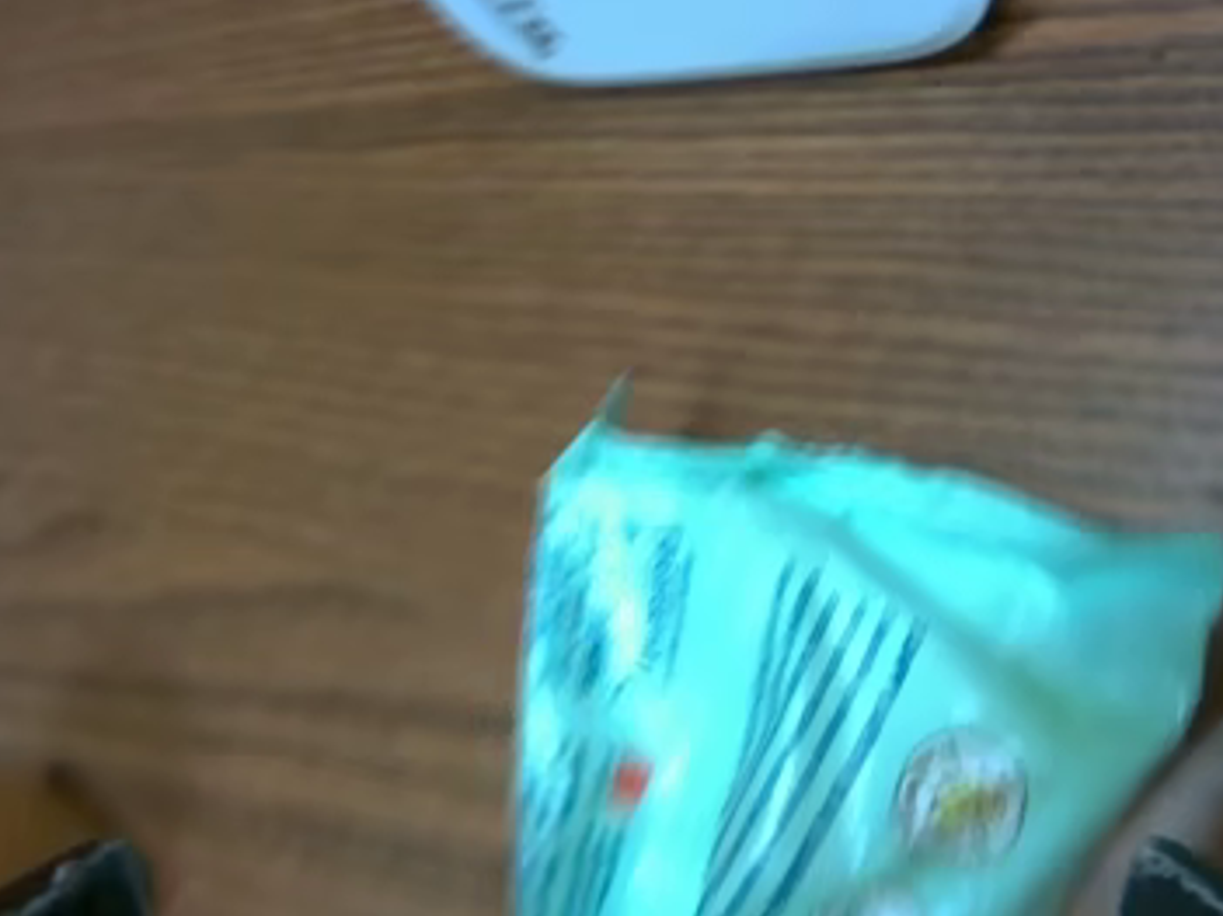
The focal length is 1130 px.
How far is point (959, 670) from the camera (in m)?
0.11
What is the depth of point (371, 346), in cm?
21.4
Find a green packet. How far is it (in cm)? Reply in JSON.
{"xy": [862, 677], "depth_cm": 11.9}
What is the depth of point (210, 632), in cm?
22.2
